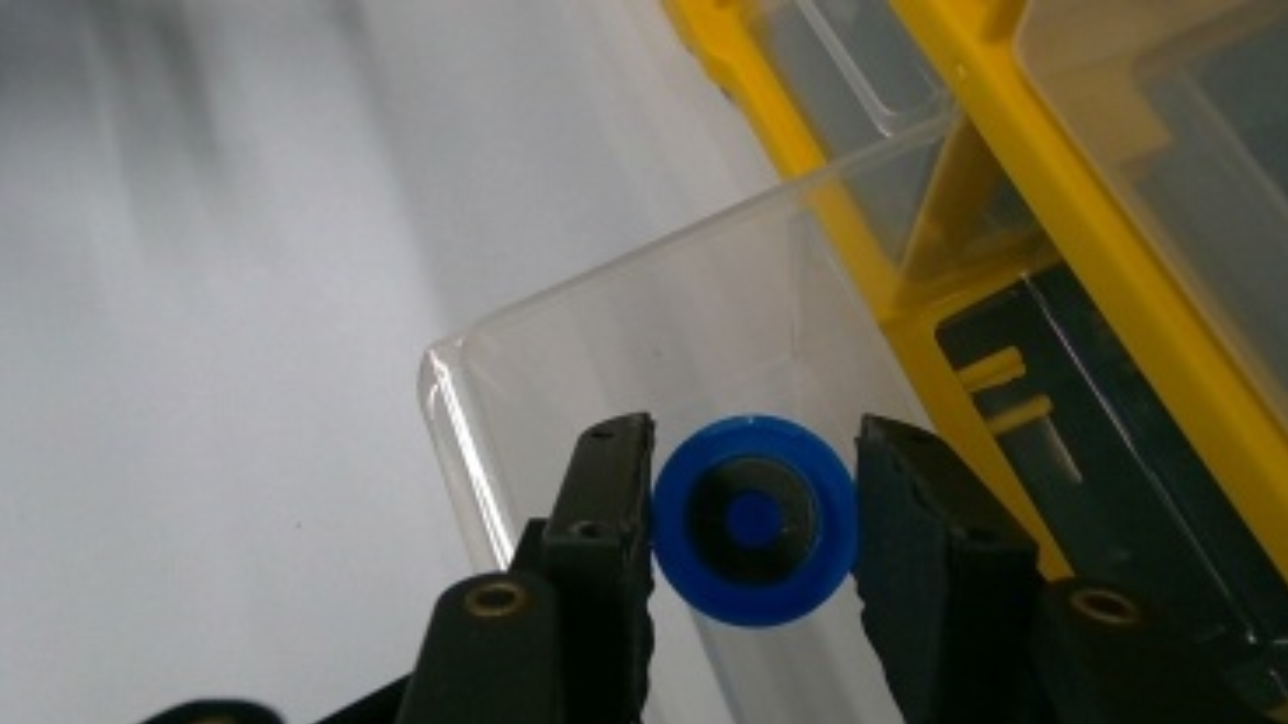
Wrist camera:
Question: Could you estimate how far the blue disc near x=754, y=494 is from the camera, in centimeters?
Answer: 8.8 centimeters

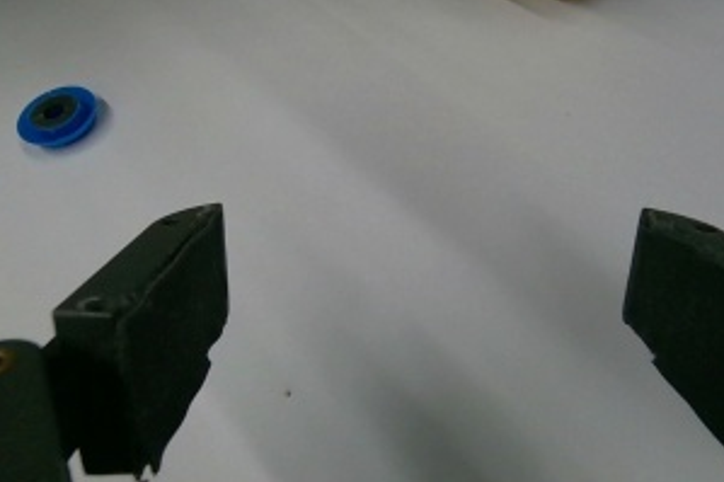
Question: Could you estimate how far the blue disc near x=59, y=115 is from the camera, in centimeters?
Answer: 19.9 centimeters

